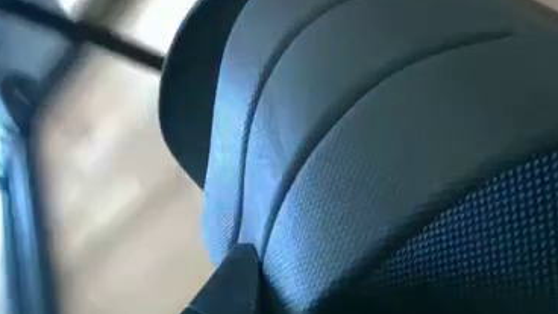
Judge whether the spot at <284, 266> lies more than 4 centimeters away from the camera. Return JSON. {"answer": true}
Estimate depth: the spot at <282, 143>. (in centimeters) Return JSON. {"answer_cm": 10}
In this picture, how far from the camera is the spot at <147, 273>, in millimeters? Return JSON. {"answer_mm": 388}
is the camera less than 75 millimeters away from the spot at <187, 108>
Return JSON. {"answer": false}
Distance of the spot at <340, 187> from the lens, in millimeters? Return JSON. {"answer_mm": 87}
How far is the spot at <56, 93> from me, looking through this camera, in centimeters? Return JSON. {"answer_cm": 53}
